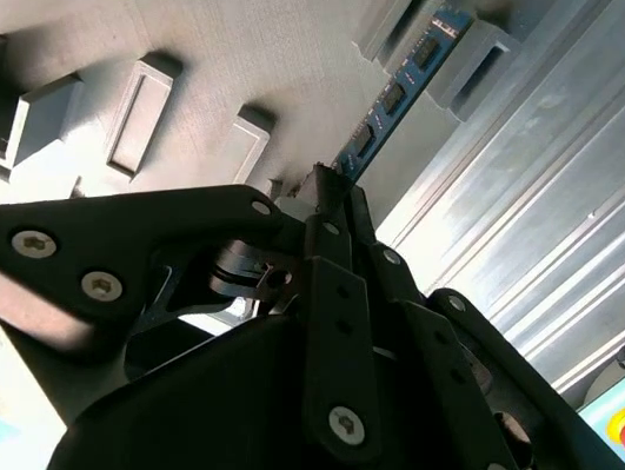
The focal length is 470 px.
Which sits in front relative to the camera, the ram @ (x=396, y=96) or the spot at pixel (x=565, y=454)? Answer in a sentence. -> In the comparison between the ram @ (x=396, y=96) and the spot at pixel (x=565, y=454), the closer to the camera is the spot at pixel (x=565, y=454).
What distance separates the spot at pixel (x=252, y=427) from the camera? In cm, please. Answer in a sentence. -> The z-distance from the camera to the spot at pixel (x=252, y=427) is 7 centimeters.
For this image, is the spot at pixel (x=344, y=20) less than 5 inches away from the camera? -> no
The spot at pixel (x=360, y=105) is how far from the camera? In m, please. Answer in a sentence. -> The spot at pixel (x=360, y=105) is at a depth of 0.21 meters.
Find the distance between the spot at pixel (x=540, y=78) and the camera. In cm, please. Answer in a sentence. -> The estimated depth of the spot at pixel (x=540, y=78) from the camera is 21 centimeters.
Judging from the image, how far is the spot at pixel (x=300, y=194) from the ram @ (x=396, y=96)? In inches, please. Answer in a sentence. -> The vector from the spot at pixel (x=300, y=194) to the ram @ (x=396, y=96) has a length of 2 inches.
